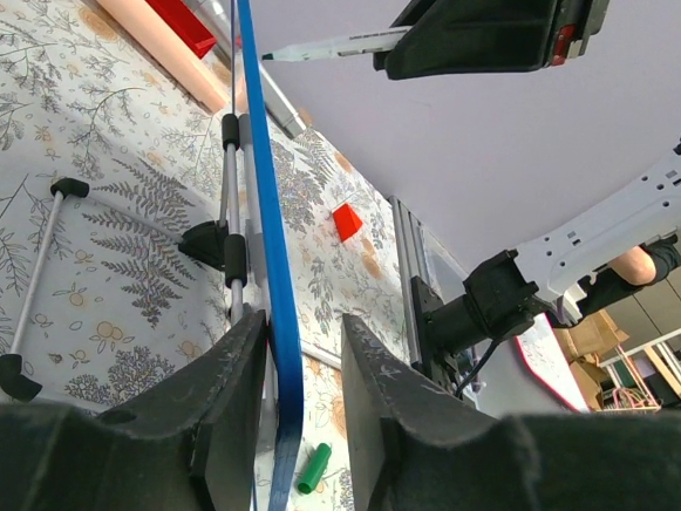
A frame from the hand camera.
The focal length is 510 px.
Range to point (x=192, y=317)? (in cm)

35.3 centimeters

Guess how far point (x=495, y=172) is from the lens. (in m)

0.883 meters

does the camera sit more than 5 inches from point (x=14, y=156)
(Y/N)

Y

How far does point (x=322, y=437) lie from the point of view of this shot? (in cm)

39.2 centimeters

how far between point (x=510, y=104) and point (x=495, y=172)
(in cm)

12.0 centimeters

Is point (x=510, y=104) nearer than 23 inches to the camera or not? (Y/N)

N

